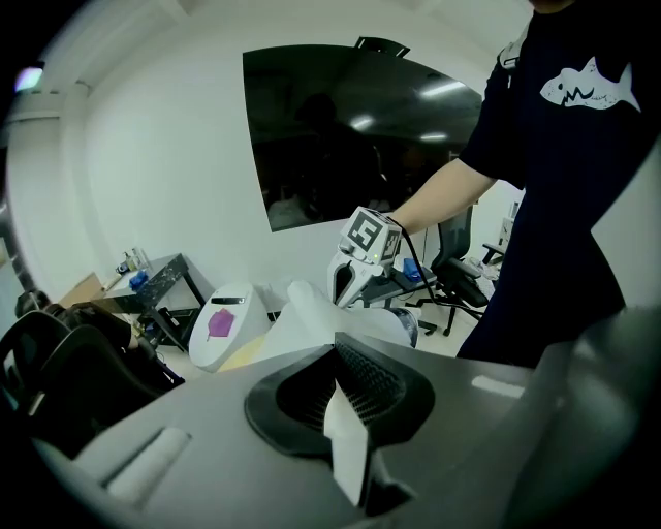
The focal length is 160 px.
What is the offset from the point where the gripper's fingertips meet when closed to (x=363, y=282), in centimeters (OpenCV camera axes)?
(4.6, -1.2, 16.8)

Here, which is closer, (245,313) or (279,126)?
(279,126)

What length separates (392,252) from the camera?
265mm

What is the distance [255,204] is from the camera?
2.960ft

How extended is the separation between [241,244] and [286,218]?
2.099 ft

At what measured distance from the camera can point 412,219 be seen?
0.943ft

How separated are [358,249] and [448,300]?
144.9 cm

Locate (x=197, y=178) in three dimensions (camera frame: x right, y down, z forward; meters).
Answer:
(-0.857, -0.517, 0.737)

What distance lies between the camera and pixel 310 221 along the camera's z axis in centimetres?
59.8

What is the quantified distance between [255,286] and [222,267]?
0.302m

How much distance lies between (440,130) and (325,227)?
2.839 ft

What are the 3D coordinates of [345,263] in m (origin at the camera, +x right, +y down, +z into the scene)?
(0.024, 0.008, 0.303)

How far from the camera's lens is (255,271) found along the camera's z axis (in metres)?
1.123

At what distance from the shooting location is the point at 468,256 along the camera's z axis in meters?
1.263

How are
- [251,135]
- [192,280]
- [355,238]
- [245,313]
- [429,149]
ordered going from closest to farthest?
[355,238] < [251,135] < [429,149] < [245,313] < [192,280]

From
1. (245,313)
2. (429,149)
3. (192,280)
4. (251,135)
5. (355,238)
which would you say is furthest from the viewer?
(192,280)

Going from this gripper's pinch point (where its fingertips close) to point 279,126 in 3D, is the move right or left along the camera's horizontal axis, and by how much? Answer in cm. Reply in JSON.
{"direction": "left", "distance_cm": 18.7}

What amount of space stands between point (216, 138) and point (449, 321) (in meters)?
2.119

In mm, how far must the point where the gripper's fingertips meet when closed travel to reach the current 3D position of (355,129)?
639

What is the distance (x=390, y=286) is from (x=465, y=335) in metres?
0.981

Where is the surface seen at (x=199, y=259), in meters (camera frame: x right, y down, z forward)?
(-1.024, 0.002, 0.988)

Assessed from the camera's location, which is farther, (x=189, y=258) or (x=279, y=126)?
(x=189, y=258)

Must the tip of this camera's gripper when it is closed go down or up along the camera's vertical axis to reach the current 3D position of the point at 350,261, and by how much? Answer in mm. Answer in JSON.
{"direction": "up", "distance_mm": 49}

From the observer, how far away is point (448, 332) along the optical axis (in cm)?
103.8

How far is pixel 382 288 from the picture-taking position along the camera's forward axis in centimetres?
79.3

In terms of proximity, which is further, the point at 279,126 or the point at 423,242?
the point at 423,242

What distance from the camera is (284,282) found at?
1218 millimetres
